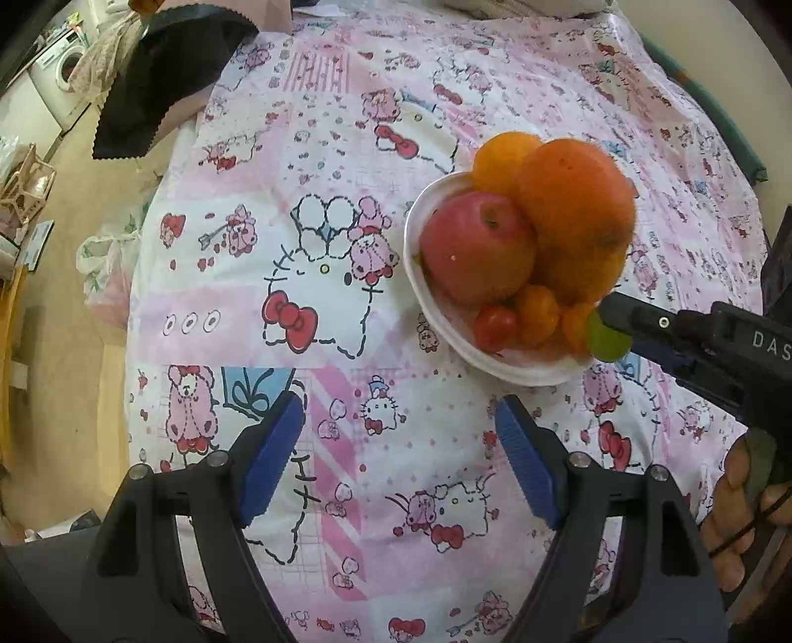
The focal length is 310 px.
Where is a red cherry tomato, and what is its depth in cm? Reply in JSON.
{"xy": [496, 324], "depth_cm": 19.6}
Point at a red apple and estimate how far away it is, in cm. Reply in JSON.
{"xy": [476, 240], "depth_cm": 17.7}
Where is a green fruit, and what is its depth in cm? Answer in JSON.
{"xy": [609, 344], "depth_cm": 14.7}
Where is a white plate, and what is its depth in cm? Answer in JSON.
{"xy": [518, 367], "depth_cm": 20.5}
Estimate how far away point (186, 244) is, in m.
0.20
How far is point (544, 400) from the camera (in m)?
0.21
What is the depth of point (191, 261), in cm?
20.2
